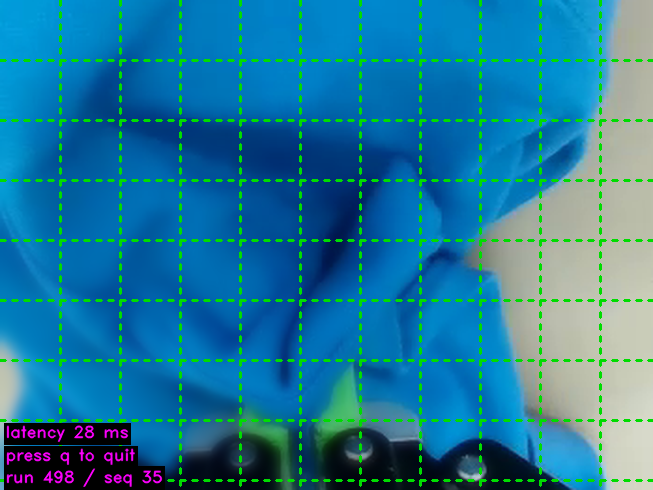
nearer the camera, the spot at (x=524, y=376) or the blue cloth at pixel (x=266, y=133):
the blue cloth at pixel (x=266, y=133)
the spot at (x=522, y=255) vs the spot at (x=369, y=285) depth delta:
5.6 centimetres
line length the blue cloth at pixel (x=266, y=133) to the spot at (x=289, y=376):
4.4 centimetres
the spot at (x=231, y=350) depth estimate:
12.5 centimetres
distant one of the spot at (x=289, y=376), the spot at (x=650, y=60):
the spot at (x=650, y=60)
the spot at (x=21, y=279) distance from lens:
12.9 centimetres
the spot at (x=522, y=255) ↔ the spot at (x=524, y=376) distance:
4.4 centimetres
